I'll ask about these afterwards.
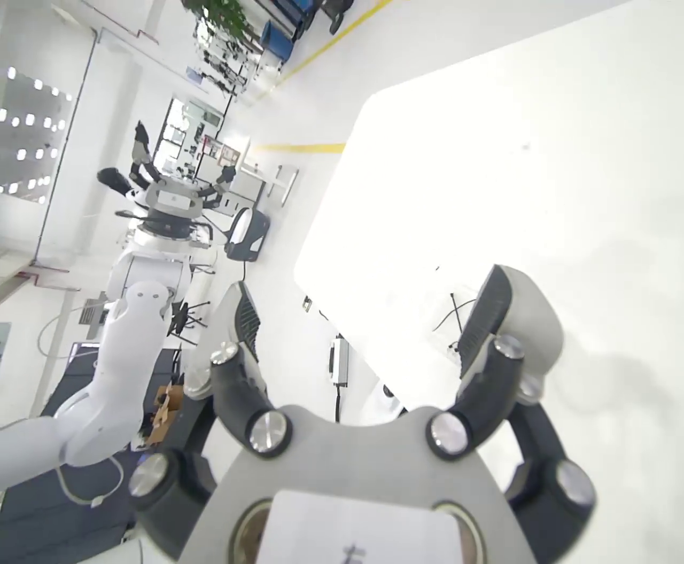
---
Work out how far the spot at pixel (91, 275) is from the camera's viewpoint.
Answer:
498.2 cm
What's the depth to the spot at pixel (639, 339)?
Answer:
21.2 cm
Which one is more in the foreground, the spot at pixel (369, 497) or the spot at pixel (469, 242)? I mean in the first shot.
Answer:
the spot at pixel (369, 497)
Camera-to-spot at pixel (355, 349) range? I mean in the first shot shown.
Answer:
46.3 cm
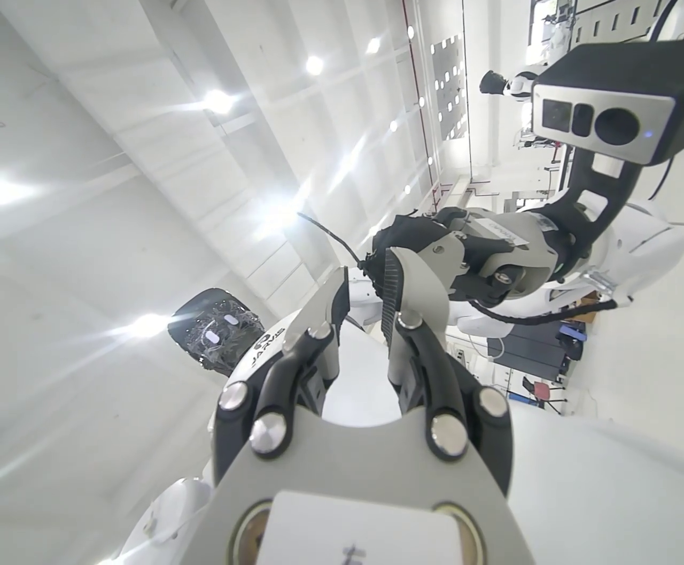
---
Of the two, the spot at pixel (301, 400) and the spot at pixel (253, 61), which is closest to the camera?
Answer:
the spot at pixel (301, 400)
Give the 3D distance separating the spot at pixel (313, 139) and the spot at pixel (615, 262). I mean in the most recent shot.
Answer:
480.4 cm
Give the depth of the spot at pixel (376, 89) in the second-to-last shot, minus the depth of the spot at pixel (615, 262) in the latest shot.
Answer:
177.4 cm
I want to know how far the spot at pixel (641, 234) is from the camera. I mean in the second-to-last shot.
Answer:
22.7 cm
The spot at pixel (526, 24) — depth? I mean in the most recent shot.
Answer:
429.6 cm
